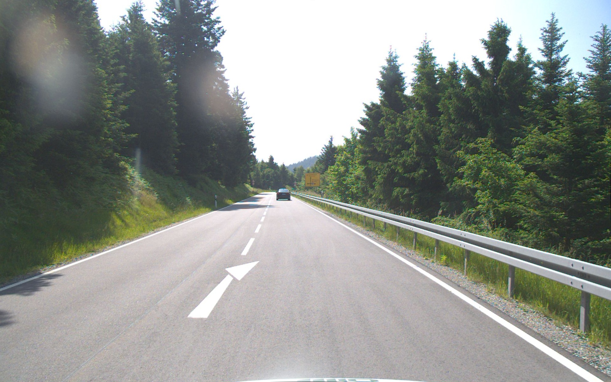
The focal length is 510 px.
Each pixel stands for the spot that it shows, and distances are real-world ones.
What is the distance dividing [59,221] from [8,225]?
2.55 m

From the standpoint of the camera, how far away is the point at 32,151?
55.3 feet

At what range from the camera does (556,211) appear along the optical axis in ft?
64.9

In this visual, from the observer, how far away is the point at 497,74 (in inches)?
1238

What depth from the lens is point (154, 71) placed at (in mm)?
41144

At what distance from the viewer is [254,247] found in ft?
44.7

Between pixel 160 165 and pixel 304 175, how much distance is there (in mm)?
33355

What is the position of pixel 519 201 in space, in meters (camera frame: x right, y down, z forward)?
(8.28, 0.50, 20.31)

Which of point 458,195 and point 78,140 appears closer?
point 78,140

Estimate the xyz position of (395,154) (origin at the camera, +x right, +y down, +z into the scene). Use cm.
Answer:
(652, -240, 3928)

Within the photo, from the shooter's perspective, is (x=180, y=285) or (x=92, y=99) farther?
(x=92, y=99)

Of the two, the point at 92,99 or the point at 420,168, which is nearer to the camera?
the point at 92,99

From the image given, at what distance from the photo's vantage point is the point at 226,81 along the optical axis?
77.4m

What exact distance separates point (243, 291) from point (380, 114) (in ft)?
129

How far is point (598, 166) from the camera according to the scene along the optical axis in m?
19.1

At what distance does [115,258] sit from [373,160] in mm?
34465

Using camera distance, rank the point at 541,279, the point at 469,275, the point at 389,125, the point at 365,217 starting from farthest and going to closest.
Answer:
1. the point at 389,125
2. the point at 365,217
3. the point at 469,275
4. the point at 541,279

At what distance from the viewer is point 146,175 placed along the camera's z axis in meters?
35.0

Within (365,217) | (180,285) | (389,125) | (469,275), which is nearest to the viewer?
(180,285)

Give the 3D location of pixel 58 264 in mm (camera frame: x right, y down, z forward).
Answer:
(-5675, 1634, 11577)

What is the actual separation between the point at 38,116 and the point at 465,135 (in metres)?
23.2

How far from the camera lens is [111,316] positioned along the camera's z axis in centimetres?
632

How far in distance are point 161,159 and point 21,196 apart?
101 feet
